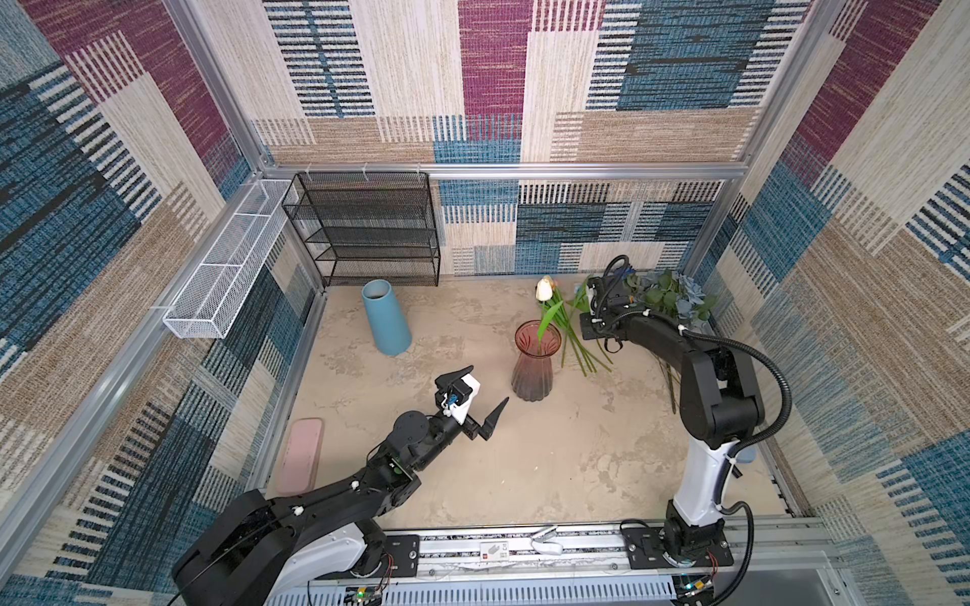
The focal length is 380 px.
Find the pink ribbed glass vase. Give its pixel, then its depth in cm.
(533, 382), 102.2 cm
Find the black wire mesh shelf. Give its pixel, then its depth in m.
(359, 227), 1.124 m
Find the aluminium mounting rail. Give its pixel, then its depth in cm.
(790, 552), 75.8 cm
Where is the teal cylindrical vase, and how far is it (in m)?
(389, 329), 0.974 m
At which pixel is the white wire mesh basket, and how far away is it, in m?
(201, 308), 0.707 m
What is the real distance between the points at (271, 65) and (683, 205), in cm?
107.3
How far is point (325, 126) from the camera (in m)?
0.889
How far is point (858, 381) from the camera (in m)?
0.699
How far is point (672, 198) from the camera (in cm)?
108.1
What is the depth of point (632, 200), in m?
1.091
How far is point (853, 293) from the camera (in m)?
0.704
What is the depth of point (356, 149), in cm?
93.3
